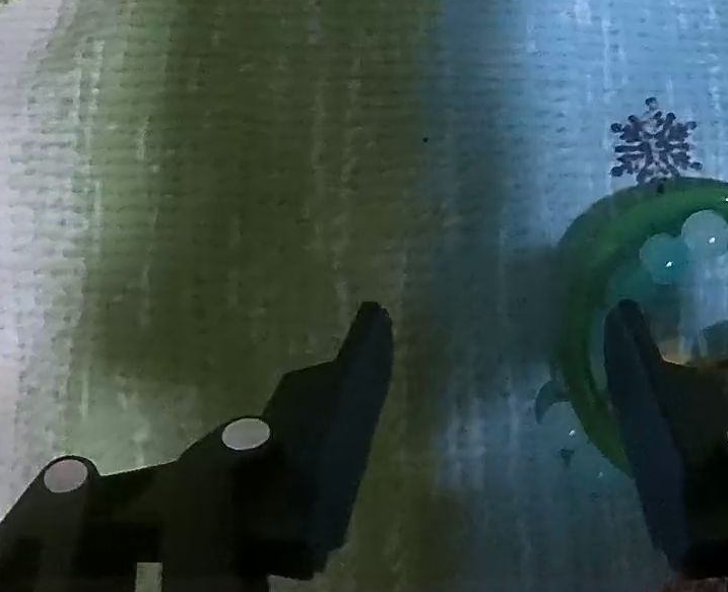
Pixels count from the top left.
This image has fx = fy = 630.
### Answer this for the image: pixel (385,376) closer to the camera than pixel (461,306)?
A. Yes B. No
A

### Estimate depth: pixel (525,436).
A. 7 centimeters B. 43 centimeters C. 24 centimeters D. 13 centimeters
D

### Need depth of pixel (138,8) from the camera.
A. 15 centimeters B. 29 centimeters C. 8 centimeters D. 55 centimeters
A

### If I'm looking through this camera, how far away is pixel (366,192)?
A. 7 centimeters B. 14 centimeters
B

